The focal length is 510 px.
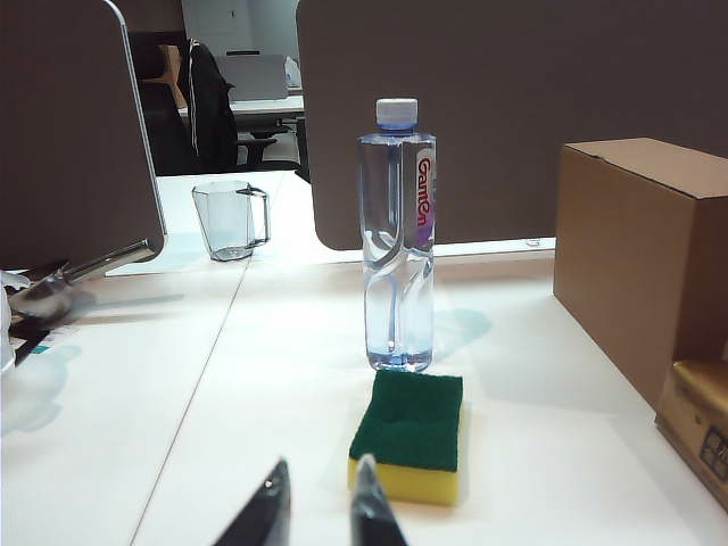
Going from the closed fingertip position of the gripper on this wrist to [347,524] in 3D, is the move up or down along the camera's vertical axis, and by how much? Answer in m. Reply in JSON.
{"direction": "down", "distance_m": 0.114}

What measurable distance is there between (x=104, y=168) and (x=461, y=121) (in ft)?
1.477

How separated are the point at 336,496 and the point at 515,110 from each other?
519mm

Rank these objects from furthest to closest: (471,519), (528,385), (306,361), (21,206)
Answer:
1. (21,206)
2. (306,361)
3. (528,385)
4. (471,519)

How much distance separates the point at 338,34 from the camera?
0.608 metres

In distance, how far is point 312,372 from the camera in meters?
0.474

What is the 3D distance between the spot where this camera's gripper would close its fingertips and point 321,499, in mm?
262

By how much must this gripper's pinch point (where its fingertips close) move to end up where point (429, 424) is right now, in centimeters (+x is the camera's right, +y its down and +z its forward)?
(4.8, 6.7, 26.4)

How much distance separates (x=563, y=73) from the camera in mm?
643

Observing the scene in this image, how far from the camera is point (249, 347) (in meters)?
0.521

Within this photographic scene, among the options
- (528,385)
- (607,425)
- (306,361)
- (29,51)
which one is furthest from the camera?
(29,51)

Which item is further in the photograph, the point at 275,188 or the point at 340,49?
the point at 275,188

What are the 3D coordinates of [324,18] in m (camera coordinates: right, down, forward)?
(-0.057, -0.296, 0.601)

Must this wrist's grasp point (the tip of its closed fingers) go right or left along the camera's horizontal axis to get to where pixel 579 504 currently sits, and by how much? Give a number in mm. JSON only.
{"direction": "right", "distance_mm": 137}

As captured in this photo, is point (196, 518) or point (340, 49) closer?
point (196, 518)

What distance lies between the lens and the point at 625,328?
43.8 cm

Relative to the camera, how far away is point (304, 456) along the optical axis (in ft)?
1.219

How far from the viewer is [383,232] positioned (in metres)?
0.416

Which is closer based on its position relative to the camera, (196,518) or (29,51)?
(196,518)

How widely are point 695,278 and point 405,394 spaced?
0.215 meters

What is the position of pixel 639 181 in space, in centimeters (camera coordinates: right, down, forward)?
(20.2, -7.1, 39.4)

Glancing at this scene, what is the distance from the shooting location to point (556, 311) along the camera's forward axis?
0.568 m

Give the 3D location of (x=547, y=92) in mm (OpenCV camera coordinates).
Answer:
(218, -228, 651)

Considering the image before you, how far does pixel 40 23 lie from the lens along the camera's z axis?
1.891 ft

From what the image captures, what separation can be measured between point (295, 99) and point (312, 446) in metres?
3.735

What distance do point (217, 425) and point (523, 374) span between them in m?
0.261

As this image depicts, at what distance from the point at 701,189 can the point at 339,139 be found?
0.424 m
